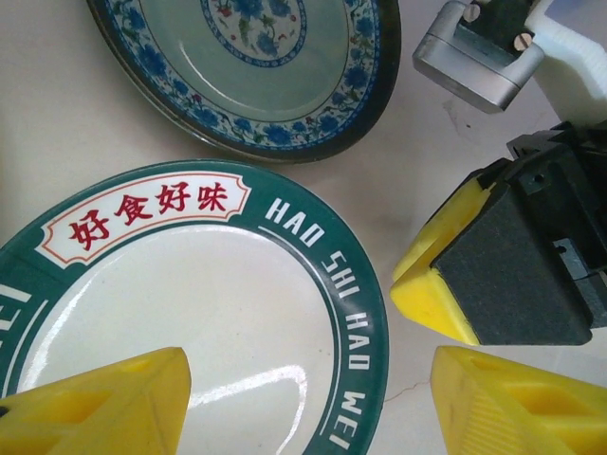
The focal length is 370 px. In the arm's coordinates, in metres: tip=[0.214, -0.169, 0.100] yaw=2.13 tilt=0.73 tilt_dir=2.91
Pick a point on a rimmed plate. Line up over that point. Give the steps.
Rimmed plate: pixel (215, 260)
Going straight down, the gripper lands at: (210, 314)
Offset right in the image ≈ 0.002 m
Offset up in the image ≈ 0.024 m
Image right, in the arm's axes = (cos(yaw), sin(yaw)) = (cos(2.13), sin(2.13)) = (-0.531, 0.848)
Image up, in the arm's axes = (-sin(yaw), cos(yaw)) = (-0.848, -0.531)
Move = offset right * image right + offset up * image up = 0.002 * (-0.531, 0.848) + 0.024 * (-0.848, -0.531) = (-0.021, -0.011) m
Target = tip + move = (0.214, -0.169) + (-0.021, -0.011) = (0.193, -0.180) m
Length of the move = sqrt((-0.021)^2 + (-0.011)^2) = 0.024 m
Lined up already (within 0.02 m)? 0.024 >= 0.02, so no
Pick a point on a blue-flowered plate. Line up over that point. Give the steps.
Blue-flowered plate: pixel (268, 80)
Going straight down, the gripper lands at: (210, 314)
Offset right in the image ≈ 0.027 m
Offset up in the image ≈ 0.108 m
Image right, in the arm's axes = (cos(yaw), sin(yaw)) = (cos(2.13), sin(2.13)) = (-0.531, 0.848)
Image up, in the arm's axes = (-sin(yaw), cos(yaw)) = (-0.848, -0.531)
Move = offset right * image right + offset up * image up = 0.027 * (-0.531, 0.848) + 0.108 * (-0.848, -0.531) = (-0.106, -0.034) m
Target = tip + move = (0.214, -0.169) + (-0.106, -0.034) = (0.108, -0.203) m
Length of the move = sqrt((-0.106)^2 + (-0.034)^2) = 0.111 m
Lined up already (within 0.02 m)? 0.111 >= 0.02, so no
